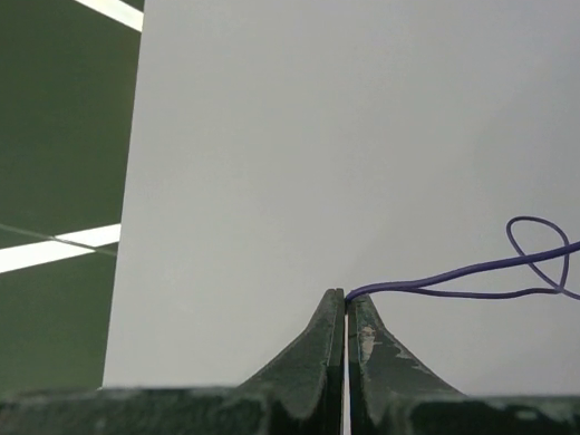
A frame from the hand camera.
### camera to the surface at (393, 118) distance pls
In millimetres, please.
556 millimeters

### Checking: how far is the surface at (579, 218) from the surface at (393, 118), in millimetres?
243 millimeters

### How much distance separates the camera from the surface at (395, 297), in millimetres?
581 millimeters

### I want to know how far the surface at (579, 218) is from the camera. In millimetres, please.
511 millimeters

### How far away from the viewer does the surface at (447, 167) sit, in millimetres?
546 millimeters

